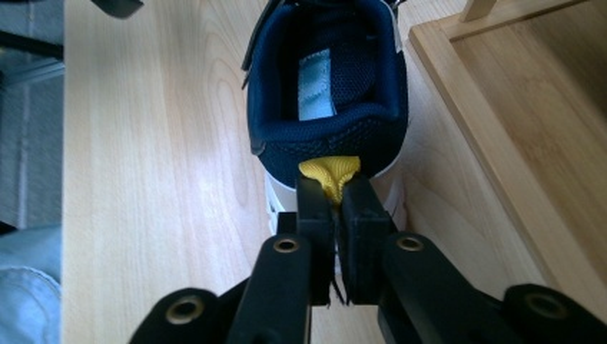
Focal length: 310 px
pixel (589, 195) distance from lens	177 mm
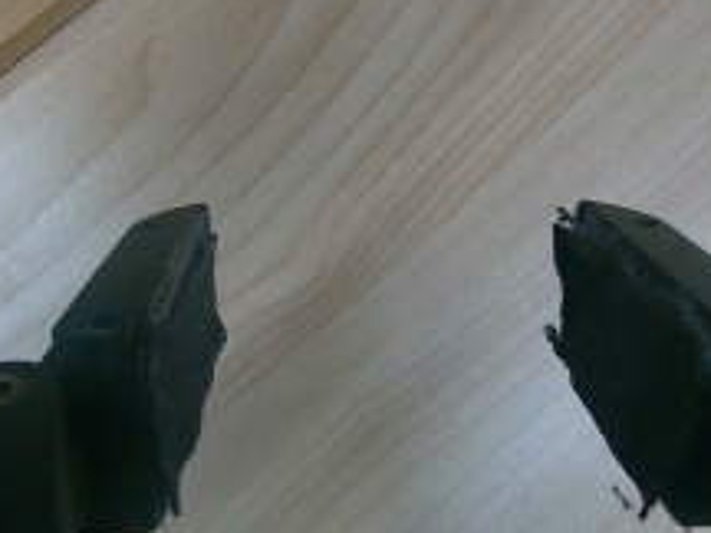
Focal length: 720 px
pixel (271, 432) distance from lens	168 mm
